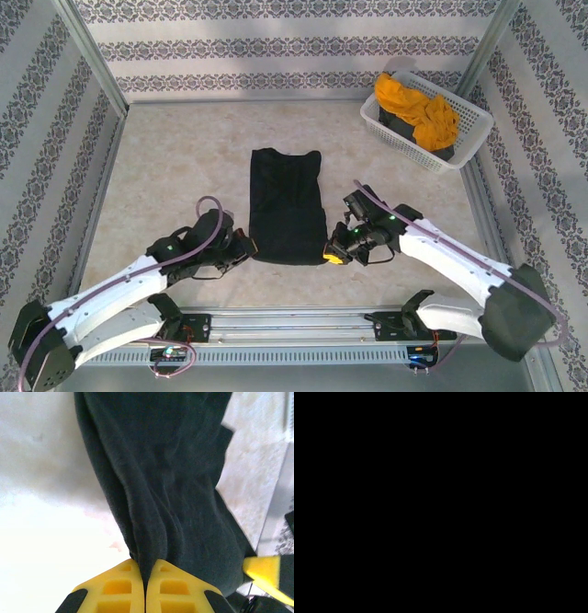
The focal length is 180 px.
Q: Between the black t-shirt at column 170, row 484 and the spot at column 264, row 597, which is further from where the shot was taken?
A: the spot at column 264, row 597
Q: how much further back is the spot at column 215, row 439 compared to the spot at column 24, row 501
A: 5.6 in
Q: Which is nearer to the camera, would you say: the spot at column 95, row 489 or the spot at column 79, row 423?
A: the spot at column 79, row 423
Q: Camera distance of the spot at column 152, row 482?
A: 8.0 in
Q: Can you estimate how far the spot at column 215, row 439 is from the black t-shirt at column 170, row 484?
A: 4.8 in
Q: how far away is the spot at column 170, row 474 from the camera in this shot
A: 9.0 in
